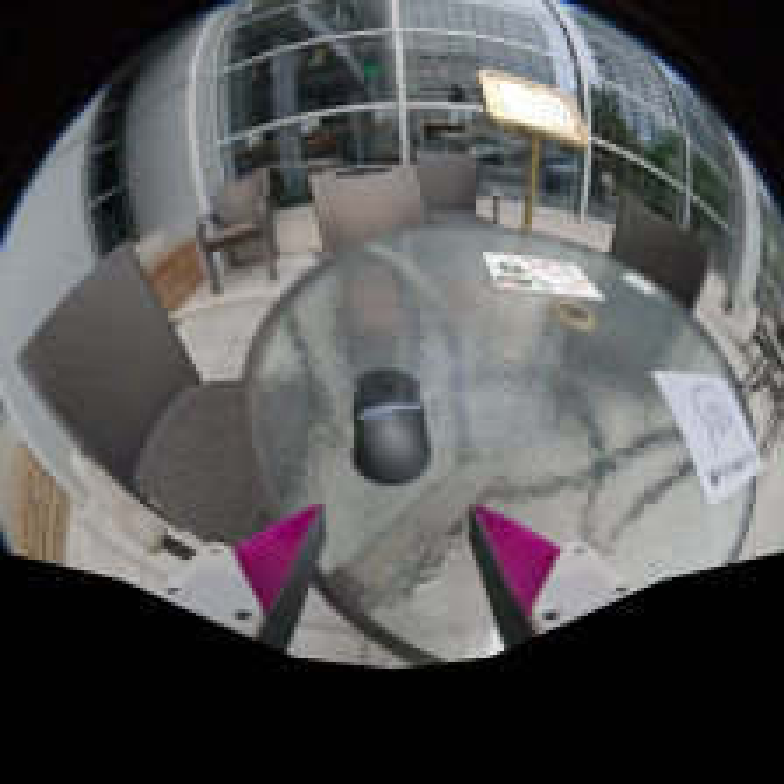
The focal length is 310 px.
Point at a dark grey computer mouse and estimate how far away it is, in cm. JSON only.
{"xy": [386, 428], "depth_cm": 23.1}
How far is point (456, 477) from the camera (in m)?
0.24
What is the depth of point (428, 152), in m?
1.84
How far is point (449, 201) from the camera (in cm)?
210.7
